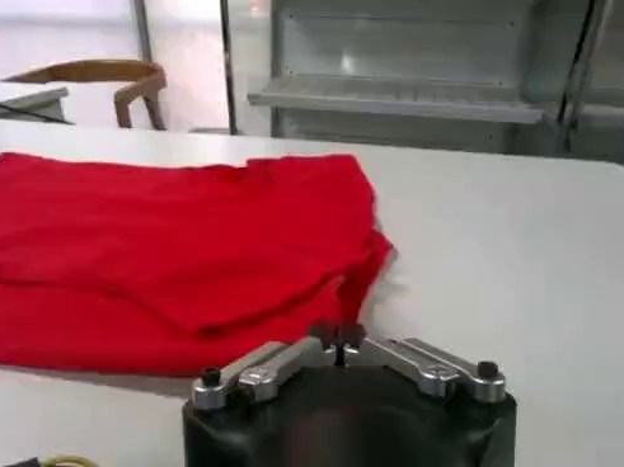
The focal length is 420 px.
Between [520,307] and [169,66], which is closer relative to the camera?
[520,307]

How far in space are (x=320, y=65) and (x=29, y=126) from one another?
1.117 metres

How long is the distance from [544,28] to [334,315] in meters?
1.482

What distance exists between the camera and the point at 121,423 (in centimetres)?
21.9

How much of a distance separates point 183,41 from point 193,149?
1544 millimetres

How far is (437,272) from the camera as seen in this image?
34.6 cm

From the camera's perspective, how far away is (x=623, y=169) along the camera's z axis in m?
0.575

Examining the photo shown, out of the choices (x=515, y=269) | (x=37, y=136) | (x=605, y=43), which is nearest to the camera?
(x=515, y=269)

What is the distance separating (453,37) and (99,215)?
1435 millimetres

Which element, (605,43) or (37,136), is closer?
(37,136)

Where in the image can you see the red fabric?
[144,254]

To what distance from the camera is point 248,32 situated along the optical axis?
4.413ft

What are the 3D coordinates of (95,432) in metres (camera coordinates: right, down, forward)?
(-0.111, 0.102, 0.215)

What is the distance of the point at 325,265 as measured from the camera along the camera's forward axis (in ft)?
1.097

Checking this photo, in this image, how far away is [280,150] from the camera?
0.636m

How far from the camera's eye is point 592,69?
1.053 meters

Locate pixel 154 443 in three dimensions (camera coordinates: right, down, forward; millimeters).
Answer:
(-78, 104, 208)

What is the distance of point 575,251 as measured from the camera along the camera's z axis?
374 millimetres
